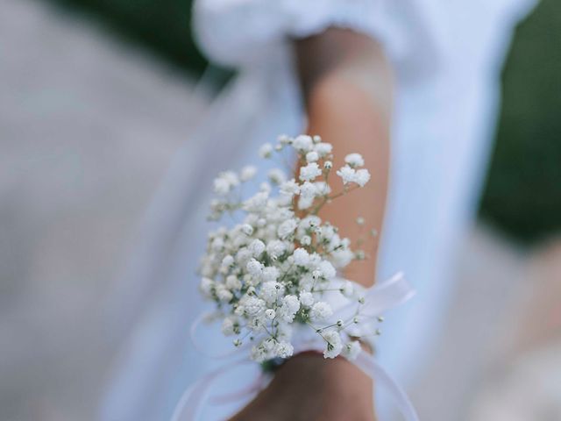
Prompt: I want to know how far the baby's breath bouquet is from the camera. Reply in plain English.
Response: Looks like 56.8 cm.

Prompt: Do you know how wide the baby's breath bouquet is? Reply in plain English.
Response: Roughly 8.2 cm.

